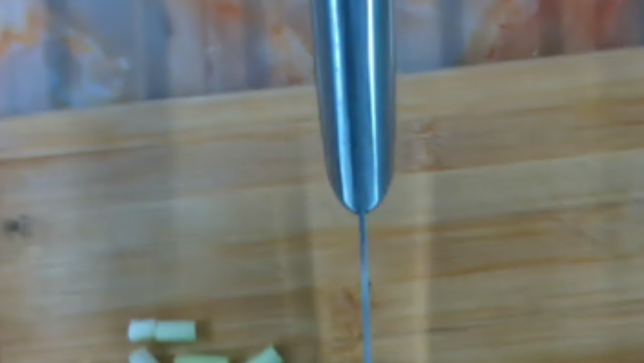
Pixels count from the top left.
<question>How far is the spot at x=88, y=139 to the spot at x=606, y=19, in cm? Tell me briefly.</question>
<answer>The distance is about 21.0cm.</answer>
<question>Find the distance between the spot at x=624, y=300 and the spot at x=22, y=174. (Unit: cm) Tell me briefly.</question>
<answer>Roughly 23.7cm.</answer>
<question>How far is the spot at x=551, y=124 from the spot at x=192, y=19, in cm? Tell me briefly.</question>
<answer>Around 15.1cm, point to point.</answer>
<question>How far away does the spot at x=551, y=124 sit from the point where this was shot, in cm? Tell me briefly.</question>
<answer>Roughly 31.2cm.</answer>
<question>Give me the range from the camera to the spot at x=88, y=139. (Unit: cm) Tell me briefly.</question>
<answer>32.9cm or so.</answer>
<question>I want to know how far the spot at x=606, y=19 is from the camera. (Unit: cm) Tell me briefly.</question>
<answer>Somewhere near 32.7cm.</answer>
